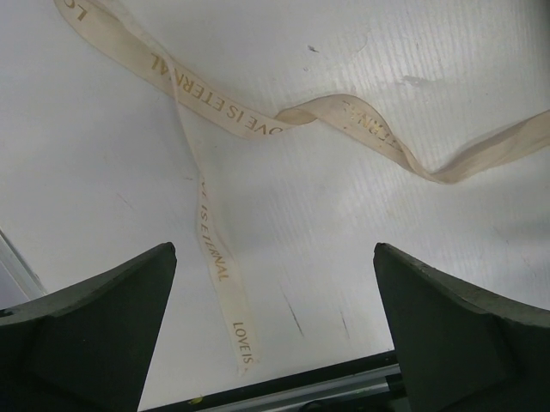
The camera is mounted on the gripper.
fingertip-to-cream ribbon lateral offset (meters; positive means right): -0.112
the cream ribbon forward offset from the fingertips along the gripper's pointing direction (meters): 0.151
